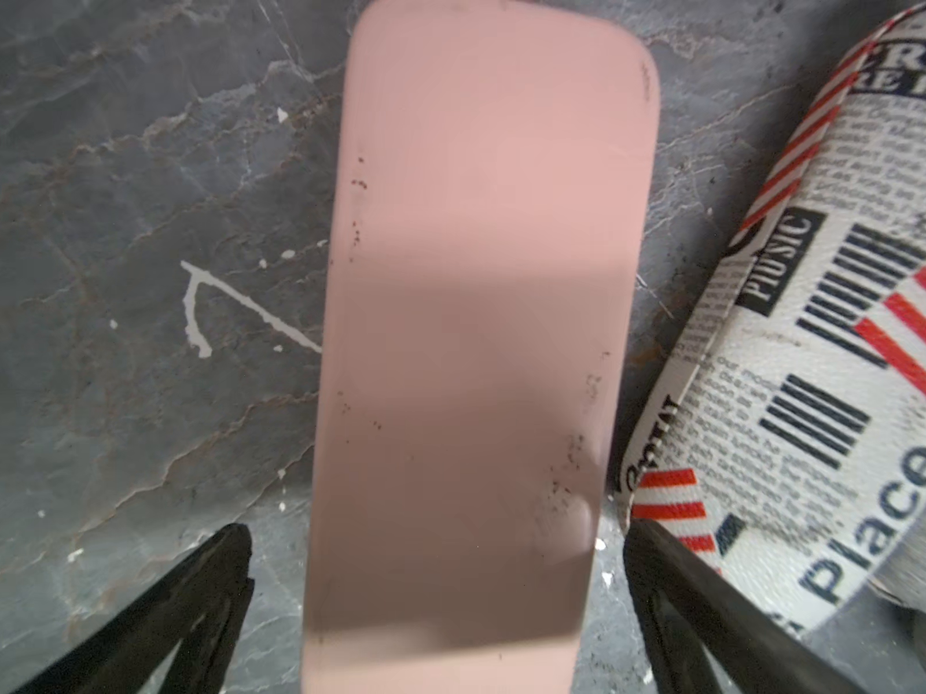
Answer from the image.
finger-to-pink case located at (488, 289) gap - 61 mm.
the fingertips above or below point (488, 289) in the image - Below.
